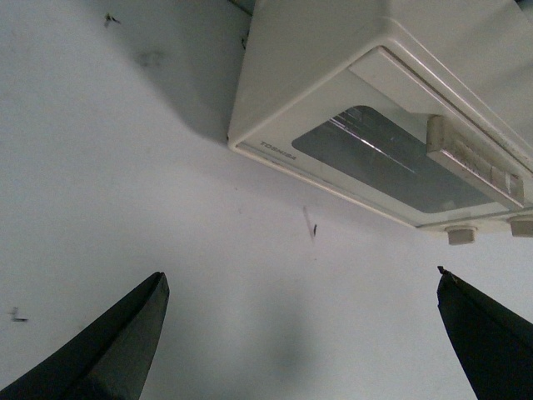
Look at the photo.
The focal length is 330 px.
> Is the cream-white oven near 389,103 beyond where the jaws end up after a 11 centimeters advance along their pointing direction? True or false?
True
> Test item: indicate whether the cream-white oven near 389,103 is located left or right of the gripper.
Right
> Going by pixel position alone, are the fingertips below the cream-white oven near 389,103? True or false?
True
